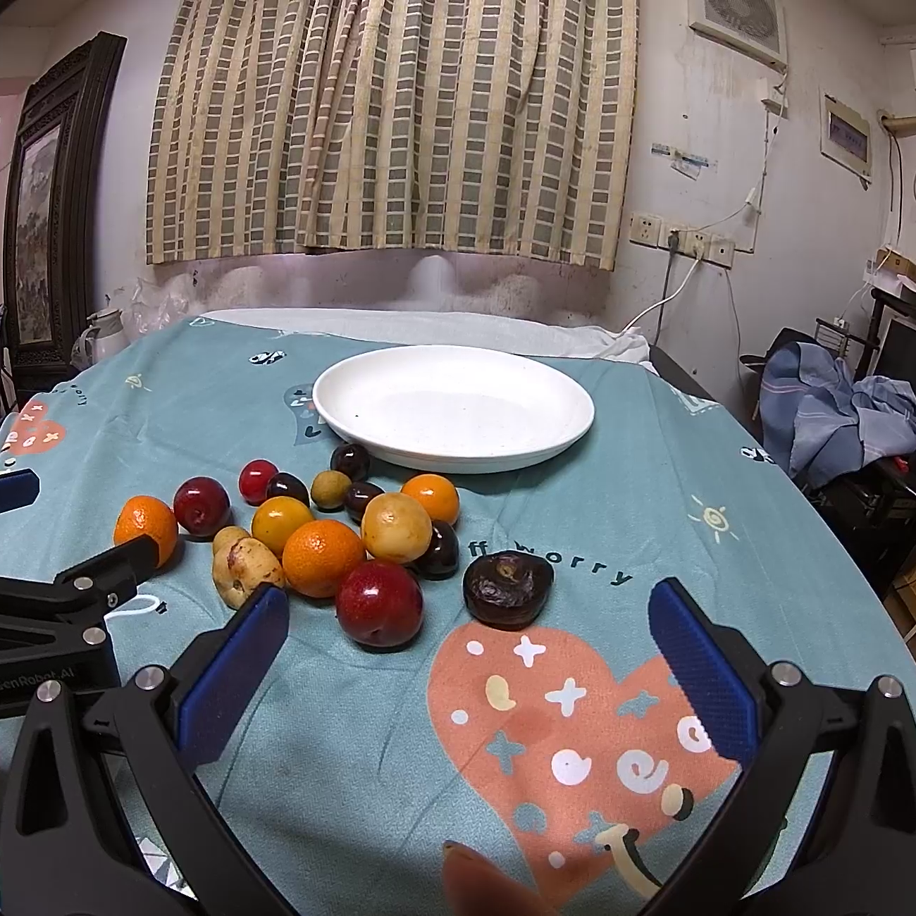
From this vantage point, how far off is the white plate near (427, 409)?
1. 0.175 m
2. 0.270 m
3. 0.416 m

3.

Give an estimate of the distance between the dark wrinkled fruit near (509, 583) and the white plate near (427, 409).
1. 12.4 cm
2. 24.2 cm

2.

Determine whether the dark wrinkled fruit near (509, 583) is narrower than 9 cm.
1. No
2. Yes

2.

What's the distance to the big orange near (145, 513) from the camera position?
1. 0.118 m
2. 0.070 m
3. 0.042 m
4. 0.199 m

4.

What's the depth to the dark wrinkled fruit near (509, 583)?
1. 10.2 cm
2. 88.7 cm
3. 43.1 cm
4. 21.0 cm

4.

